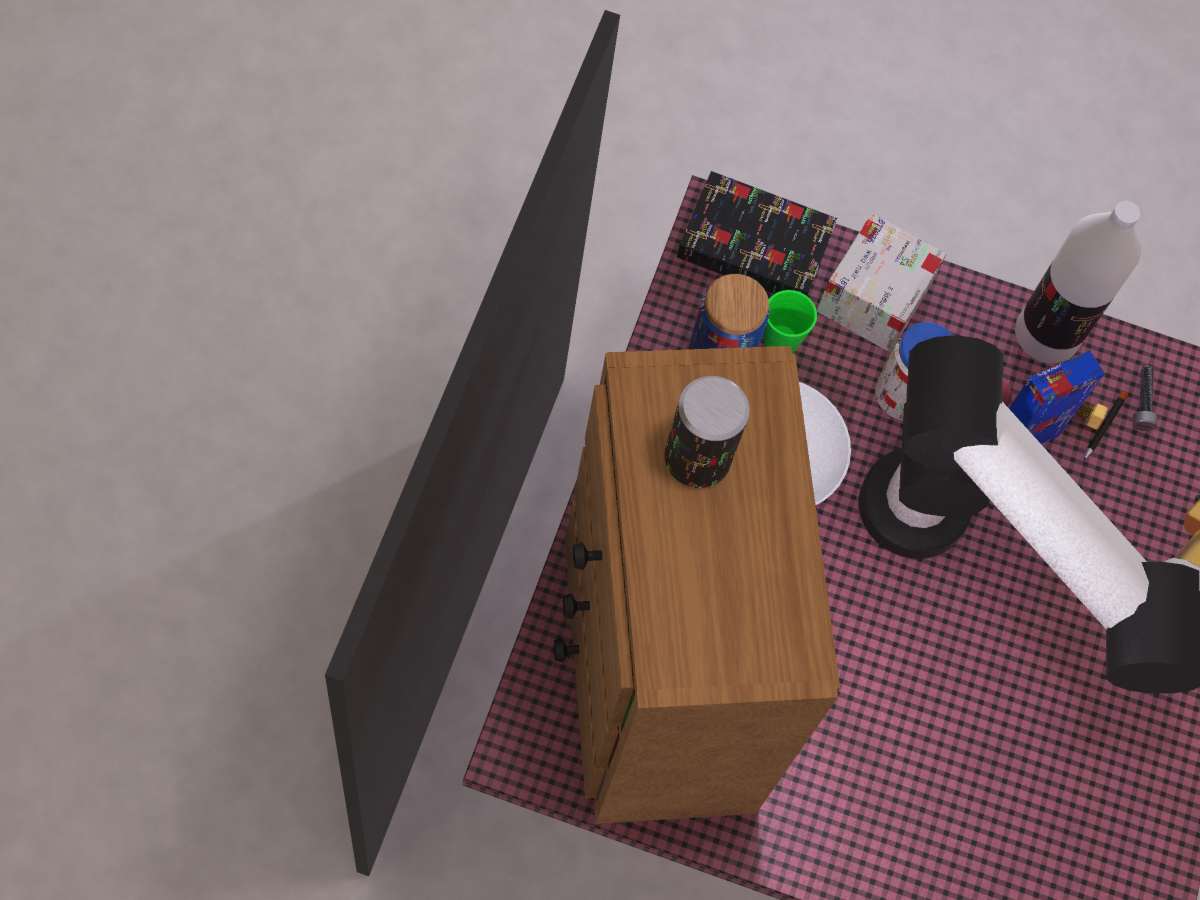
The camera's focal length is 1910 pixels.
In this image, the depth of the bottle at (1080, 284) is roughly 2.3 m.
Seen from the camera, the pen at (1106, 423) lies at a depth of 2.5 m.
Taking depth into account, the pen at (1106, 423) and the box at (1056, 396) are 0.2 m apart.
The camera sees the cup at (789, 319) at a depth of 2.5 m.
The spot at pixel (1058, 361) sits 2.5 m from the camera.
